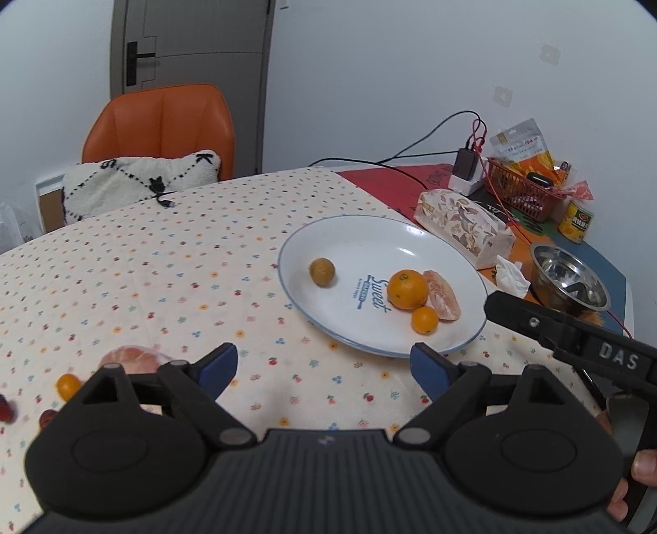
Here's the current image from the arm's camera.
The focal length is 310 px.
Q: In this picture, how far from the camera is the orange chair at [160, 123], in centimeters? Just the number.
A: 73.5
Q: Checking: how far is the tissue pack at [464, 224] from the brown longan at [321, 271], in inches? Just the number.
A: 8.5
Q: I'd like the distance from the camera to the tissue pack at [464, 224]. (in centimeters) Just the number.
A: 37.5
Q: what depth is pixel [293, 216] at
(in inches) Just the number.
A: 16.8
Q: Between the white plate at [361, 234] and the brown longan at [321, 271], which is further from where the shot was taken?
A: white plate
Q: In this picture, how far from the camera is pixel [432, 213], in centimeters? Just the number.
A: 42.8
